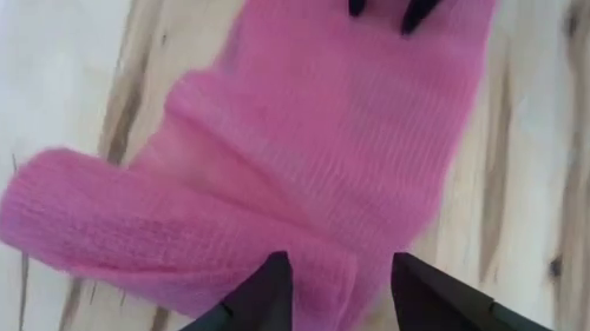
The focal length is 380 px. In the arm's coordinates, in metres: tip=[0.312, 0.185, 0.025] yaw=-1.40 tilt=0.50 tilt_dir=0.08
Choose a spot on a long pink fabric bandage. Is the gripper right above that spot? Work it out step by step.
Long pink fabric bandage: at (292, 163)
Going straight down, the gripper lands at: (331, 271)
Offset right in the image ≈ -0.016 m
Offset up in the image ≈ 0.037 m
Image right, in the arm's axes = (cos(yaw), sin(yaw)) = (cos(-1.40), sin(-1.40)) = (0.170, -0.985)
Image up, in the arm's axes = (-sin(yaw), cos(yaw)) = (0.985, 0.170)
Move = offset right × image right + offset up × image up = -0.016 × (0.170, -0.985) + 0.037 × (0.985, 0.170) = (0.034, 0.022) m
Target = tip + move = (0.312, 0.185) + (0.034, 0.022) = (0.346, 0.207) m
Length of the move = √(0.034² + 0.022²) = 0.040 m
Lined up (within 0.02 m)? 0.040 ≥ 0.02, so no
